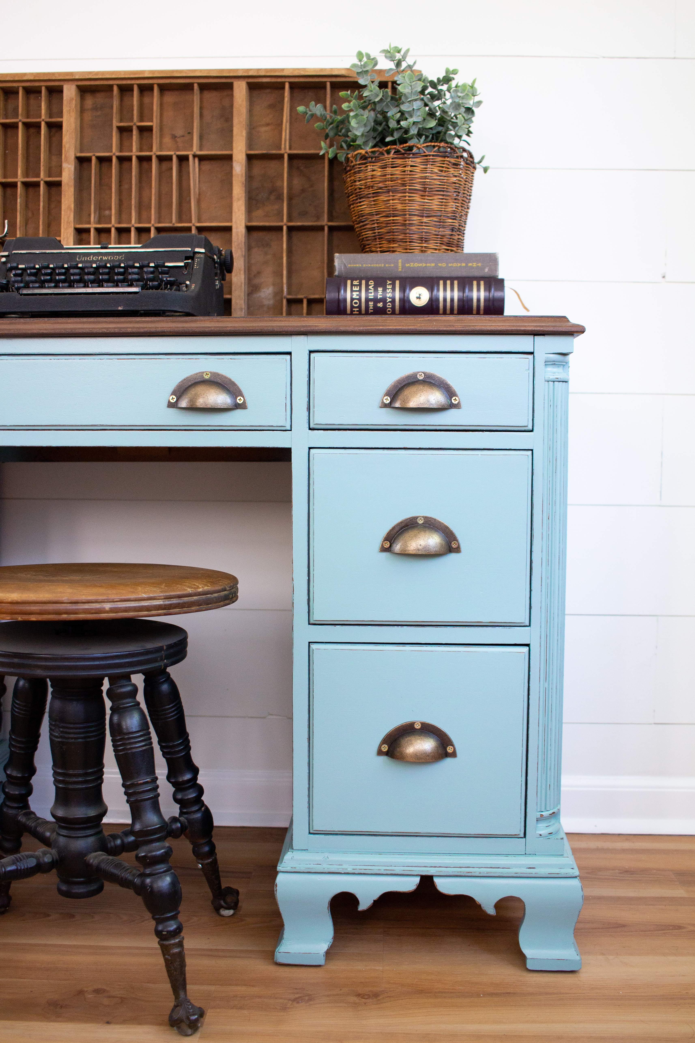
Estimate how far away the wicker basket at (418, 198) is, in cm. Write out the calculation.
Opposite edges: (344, 188), (472, 188)
Real size ≈ 24.0 cm
Apparent size = 472 - 344 = 128 px
Focal length ≈ 730 px
Depth = focal length × real size / apparent size = 730 × 24.0 / 128 = 136.9 cm
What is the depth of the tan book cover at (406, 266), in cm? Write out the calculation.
Opposite edges: (334, 266), (498, 264)
Real size ≈ 28.4 cm
Apparent size = √((498 - 334)² + (266 - 264)²) = 164 px
Depth = focal length × real size / apparent size = 730 × 28.4 / 164 = 126.4 cm
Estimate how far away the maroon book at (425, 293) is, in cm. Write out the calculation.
Opposite edges: (325, 295), (504, 295)
Real size ≈ 29.4 cm
Apparent size = 504 - 325 = 179 px
Depth = focal length × real size / apparent size = 730 × 29.4 / 179 = 119.9 cm
